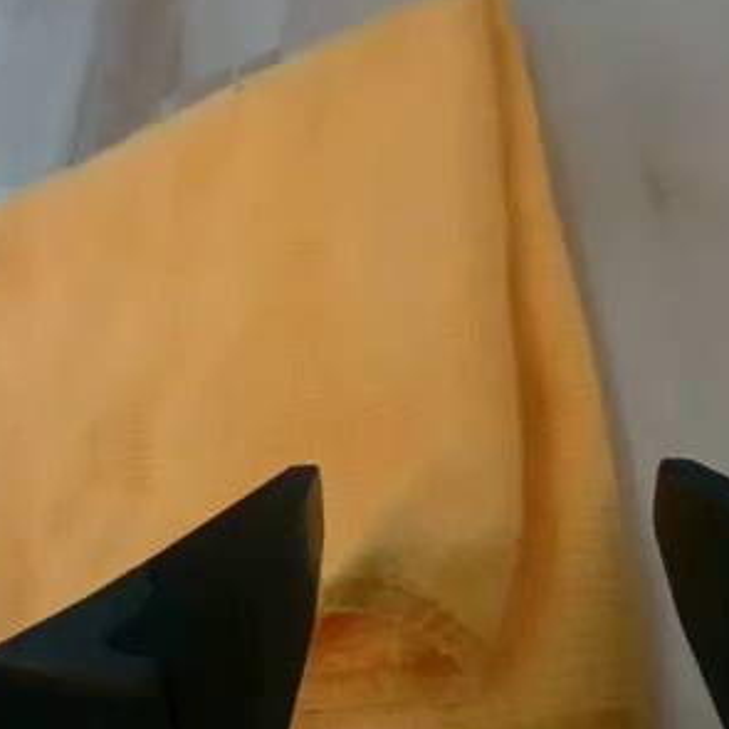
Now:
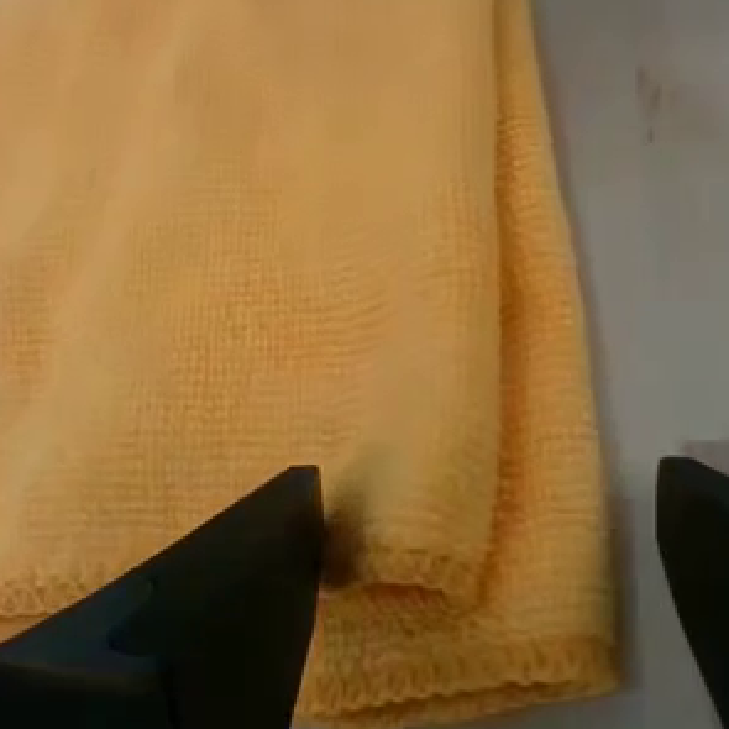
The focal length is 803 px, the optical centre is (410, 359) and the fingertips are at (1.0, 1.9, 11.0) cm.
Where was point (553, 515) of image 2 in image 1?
[579, 595]
